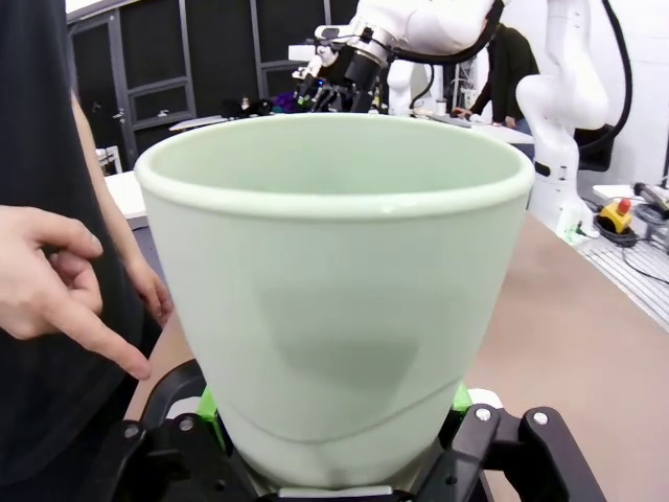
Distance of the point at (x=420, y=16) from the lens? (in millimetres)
499 mm
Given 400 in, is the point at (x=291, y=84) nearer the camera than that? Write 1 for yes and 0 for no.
1
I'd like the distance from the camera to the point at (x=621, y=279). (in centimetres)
66.4 cm
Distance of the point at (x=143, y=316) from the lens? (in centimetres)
47.2 cm
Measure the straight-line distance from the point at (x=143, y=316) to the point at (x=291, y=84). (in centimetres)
436.5 cm
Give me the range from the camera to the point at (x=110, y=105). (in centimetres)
388.2 cm
